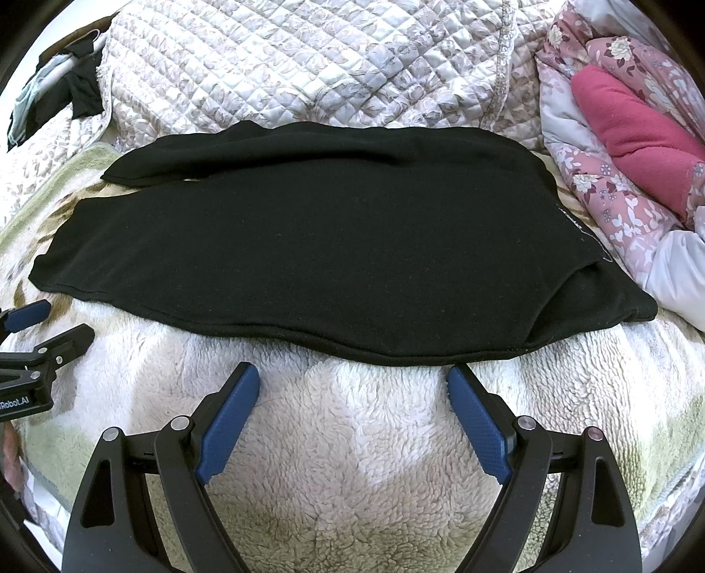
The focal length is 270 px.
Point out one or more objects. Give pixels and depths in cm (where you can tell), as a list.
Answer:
- pink cloth (635,132)
- pants (309,247): 15.3 cm
- floral comforter (617,176)

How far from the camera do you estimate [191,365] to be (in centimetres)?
11.1

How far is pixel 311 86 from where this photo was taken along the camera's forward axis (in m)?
0.32

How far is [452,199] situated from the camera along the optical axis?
18.1 centimetres

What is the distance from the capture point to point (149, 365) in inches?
4.18

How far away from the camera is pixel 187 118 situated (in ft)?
1.14

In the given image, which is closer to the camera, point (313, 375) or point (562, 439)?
point (562, 439)

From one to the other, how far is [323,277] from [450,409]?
0.285 ft

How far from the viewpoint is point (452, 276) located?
5.19 inches

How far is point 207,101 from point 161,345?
448 millimetres

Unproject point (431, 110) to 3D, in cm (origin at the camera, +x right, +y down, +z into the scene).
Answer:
(12.7, -29.0, 34.1)

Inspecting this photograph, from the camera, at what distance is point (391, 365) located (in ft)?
0.35

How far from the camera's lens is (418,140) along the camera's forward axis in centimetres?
22.6

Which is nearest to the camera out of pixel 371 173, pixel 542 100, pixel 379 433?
pixel 379 433

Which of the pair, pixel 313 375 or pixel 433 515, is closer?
pixel 433 515

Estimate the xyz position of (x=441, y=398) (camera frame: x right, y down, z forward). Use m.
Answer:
(0.038, 0.043, 0.103)

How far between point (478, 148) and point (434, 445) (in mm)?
261

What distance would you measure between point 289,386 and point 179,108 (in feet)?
1.74
